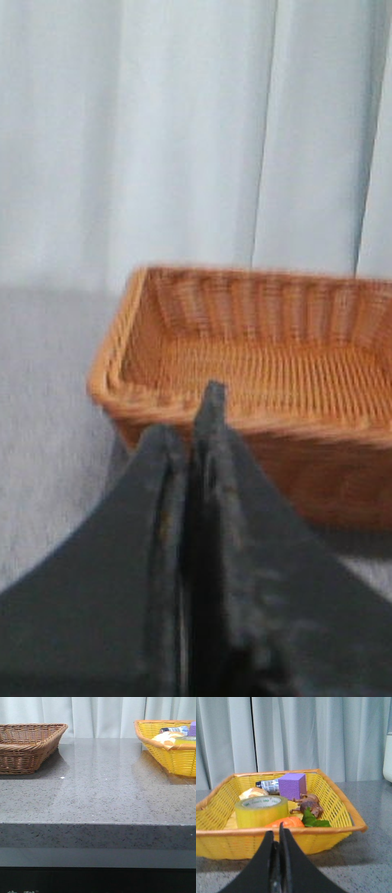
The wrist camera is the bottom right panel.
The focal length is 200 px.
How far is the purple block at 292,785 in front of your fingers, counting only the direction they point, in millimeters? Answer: 408 millimeters
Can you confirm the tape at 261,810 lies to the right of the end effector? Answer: No
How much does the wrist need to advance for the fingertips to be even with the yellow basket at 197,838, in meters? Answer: 0.144 meters
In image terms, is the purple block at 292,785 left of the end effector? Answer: No
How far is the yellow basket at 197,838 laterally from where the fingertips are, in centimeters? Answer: 11.2 centimeters left
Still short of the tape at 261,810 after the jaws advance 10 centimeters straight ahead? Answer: Yes
